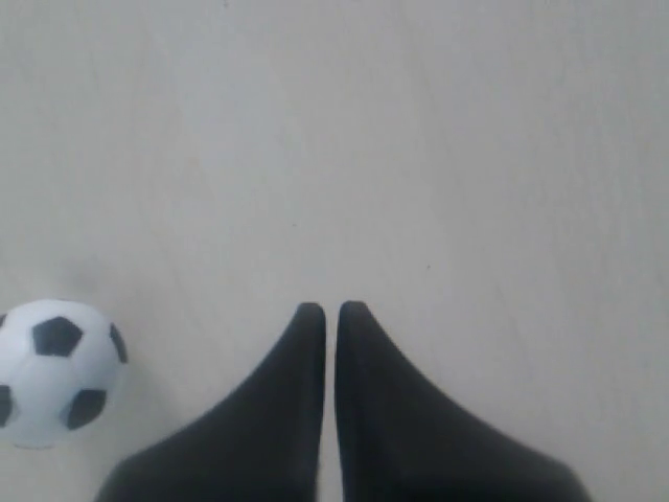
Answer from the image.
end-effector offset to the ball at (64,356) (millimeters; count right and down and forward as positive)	[-61, -5, -4]
